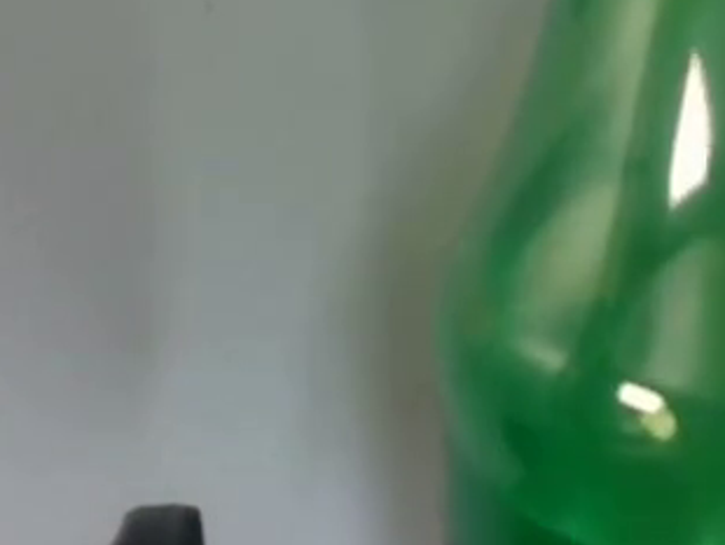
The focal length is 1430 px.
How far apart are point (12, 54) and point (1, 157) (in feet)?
0.033

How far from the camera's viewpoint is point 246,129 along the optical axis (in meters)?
0.139

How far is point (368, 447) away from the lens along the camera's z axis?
15.0cm

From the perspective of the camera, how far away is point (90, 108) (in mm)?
137

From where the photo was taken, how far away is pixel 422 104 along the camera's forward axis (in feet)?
0.462

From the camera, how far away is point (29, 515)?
0.486 feet

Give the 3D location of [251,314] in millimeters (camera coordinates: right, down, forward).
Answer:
(-11, 4, 145)

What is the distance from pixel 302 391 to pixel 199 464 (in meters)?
0.013

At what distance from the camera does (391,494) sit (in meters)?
0.152

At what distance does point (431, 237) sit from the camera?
0.474ft

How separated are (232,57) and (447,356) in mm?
38

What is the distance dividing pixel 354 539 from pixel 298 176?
0.130 ft

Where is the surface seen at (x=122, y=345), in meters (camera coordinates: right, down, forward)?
(-0.024, 0.007, 0.144)

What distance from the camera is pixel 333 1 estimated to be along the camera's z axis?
5.39 inches

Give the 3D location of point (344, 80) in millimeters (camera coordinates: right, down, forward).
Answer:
(-2, -19, 139)

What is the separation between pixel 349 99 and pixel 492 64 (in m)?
0.014

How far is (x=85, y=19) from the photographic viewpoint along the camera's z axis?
135mm
